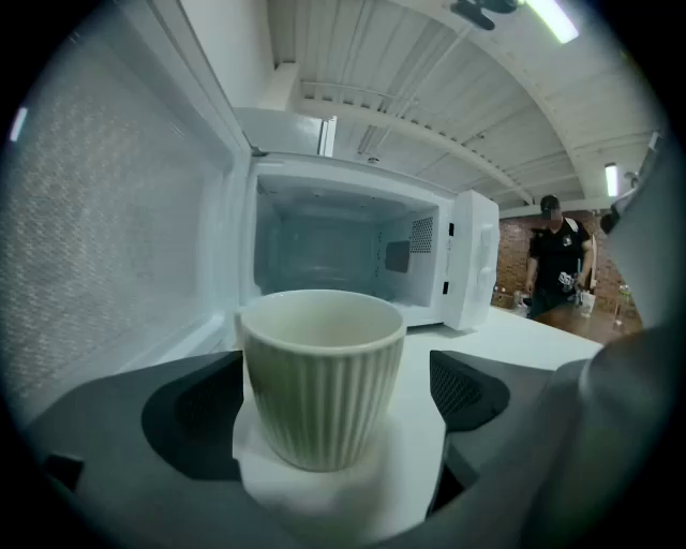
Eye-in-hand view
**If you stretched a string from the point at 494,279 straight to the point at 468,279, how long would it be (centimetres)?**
7.6 cm

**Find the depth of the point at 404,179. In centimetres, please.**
21.4 cm

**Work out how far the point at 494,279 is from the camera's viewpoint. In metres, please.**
0.231 m

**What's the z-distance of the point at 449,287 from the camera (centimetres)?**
25.0 cm

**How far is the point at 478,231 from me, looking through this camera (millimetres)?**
213 mm

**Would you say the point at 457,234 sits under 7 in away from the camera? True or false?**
false

